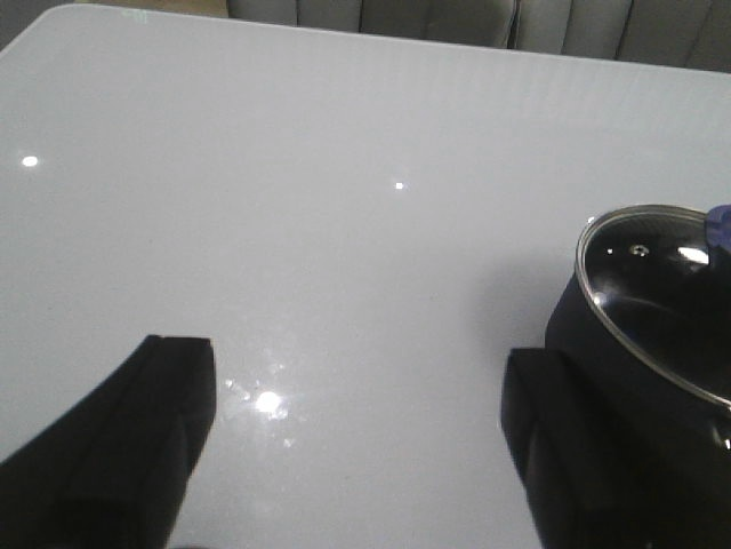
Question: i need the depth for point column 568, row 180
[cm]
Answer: Close to 58.9 centimeters.

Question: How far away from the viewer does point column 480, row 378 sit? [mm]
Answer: That's 399 millimeters.

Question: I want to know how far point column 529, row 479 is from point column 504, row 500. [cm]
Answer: That's roughly 26.7 centimeters.

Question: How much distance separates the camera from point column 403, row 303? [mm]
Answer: Looks like 441 millimeters.

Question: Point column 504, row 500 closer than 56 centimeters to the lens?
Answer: yep

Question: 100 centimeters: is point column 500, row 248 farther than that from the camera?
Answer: nope

